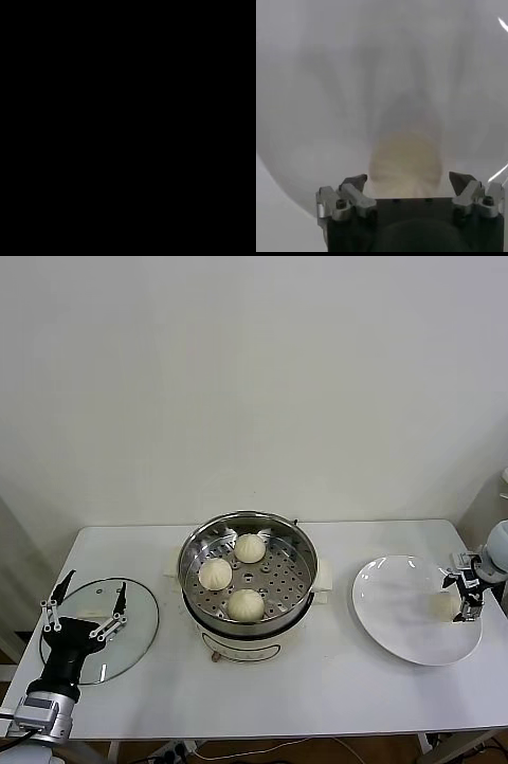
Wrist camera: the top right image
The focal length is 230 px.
The estimated distance from point x=341, y=137 to the plate at x=320, y=82 is 0.063 metres.
Between point x=320, y=46 and point x=370, y=51, the distance is 0.051 metres.
Looking through the camera, the plate at x=320, y=82 is about 0.243 metres away.
As far as I can tell, point x=320, y=46 is 0.239 metres from the camera.
From the viewpoint of this photo, point x=341, y=137 is 0.251 metres away.
Straight-line distance, point x=330, y=73 to point x=296, y=169: 0.105 metres.
The depth of point x=296, y=169 is 0.238 metres.
The camera's distance to point x=330, y=73 comes out to 0.244 metres.
